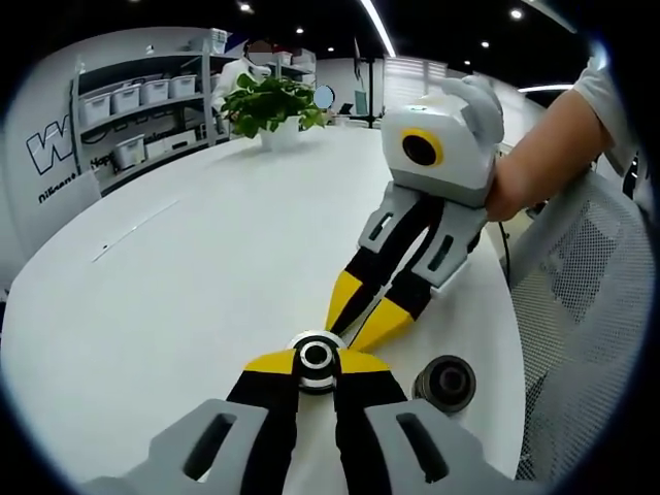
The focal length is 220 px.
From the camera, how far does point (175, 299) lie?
0.567 ft

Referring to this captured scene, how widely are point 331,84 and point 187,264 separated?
19.351 feet

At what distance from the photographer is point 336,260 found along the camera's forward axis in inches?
8.87

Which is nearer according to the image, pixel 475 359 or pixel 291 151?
pixel 475 359

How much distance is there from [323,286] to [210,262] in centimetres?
12.9

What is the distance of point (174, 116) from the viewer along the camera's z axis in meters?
1.81

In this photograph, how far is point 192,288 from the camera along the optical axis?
0.19 metres

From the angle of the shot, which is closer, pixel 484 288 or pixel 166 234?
pixel 484 288

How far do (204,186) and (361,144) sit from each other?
0.65m

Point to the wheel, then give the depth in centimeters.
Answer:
[317, 354], 12.6 centimeters

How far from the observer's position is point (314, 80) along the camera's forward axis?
3.48 metres

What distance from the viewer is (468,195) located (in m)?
0.11

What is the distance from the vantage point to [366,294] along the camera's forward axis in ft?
0.50

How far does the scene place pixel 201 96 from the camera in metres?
1.56

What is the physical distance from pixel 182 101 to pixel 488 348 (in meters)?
2.54

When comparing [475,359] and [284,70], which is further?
[284,70]

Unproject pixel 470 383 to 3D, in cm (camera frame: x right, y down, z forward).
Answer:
(9.3, 8.4, 9.8)

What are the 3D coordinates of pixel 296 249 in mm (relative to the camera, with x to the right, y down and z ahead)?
(-32, -3, 240)
